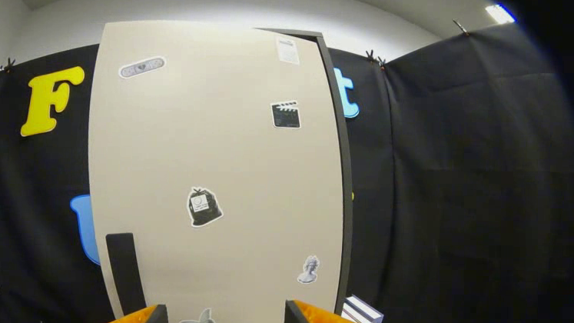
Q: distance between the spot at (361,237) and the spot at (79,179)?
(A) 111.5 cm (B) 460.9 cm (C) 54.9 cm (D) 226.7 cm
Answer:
A
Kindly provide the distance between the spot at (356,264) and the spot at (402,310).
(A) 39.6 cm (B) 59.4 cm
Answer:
A
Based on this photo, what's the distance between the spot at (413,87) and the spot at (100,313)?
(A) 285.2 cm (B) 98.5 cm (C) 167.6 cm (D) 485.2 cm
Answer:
C
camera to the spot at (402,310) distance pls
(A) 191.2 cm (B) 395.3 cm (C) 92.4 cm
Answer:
C
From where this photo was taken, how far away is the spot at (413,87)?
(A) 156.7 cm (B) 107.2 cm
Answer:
B
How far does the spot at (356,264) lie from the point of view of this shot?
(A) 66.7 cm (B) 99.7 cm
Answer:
B
